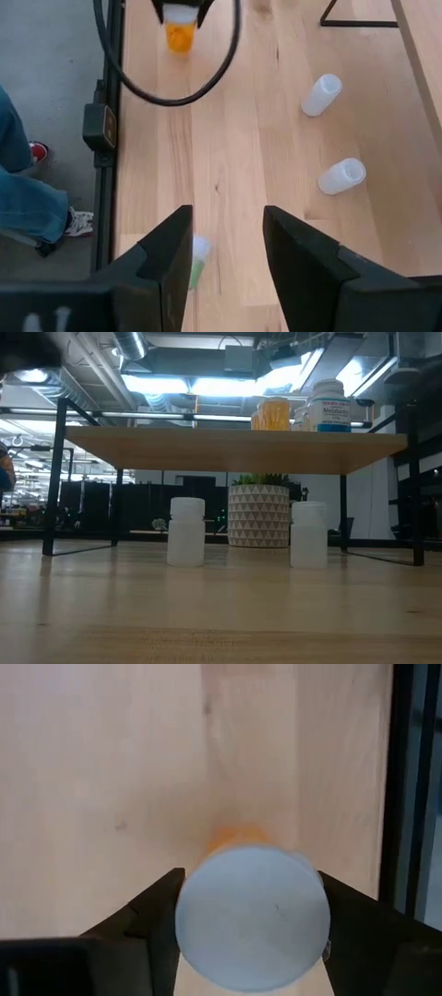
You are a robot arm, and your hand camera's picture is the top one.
1. Estimate how far from the lens the spot at pixel (258, 161) is. No need to be exact. Use a full sentence.
In this image, the depth of the spot at pixel (258, 161) is roughly 16 in.
2. What's the camera's distance to the spot at pixel (51, 65)? No need to be exact. Use a full sentence.
The distance between the lens and the spot at pixel (51, 65) is 52 in.
3. Can you tell if the spot at pixel (235, 101) is closer to the camera than the spot at pixel (67, 145)?
Yes
4. Please tell me the depth of the spot at pixel (380, 73) as seen from the camera. No need to be exact. Use a full sentence.
The spot at pixel (380, 73) lies at roughly 19 in from the camera.
5. What's the distance from my viewpoint to the spot at pixel (204, 234)? No need to be exact. Use a full sentence.
The distance between the camera and the spot at pixel (204, 234) comes out to 15 in.
6. I'd like the distance from the camera to the spot at pixel (419, 111). No need to be exact. Use a full sentence.
The camera depth at the spot at pixel (419, 111) is 18 in.
7. Measure the straight-line distance from the spot at pixel (380, 73) to the spot at pixel (235, 101). No need to be exact. Use a full sentence.
The spot at pixel (380, 73) and the spot at pixel (235, 101) are 9 in apart.
8. What is the distance between the spot at pixel (204, 234) and the spot at pixel (51, 65), measured point to point? No need to be exact. Use a full sentence.
The distance from the spot at pixel (204, 234) to the spot at pixel (51, 65) is 52 in.
